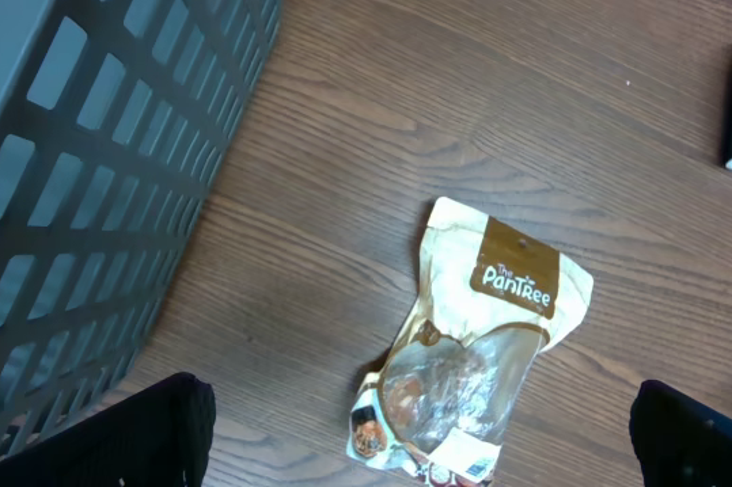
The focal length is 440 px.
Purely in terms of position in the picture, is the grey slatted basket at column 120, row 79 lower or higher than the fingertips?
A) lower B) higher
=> B)
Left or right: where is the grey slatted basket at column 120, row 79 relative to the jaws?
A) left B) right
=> A)
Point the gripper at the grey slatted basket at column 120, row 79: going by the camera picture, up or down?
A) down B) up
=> B)
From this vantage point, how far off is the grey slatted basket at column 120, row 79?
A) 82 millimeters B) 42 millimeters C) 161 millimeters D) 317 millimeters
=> C)
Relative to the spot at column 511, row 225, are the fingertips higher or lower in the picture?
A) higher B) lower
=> B)
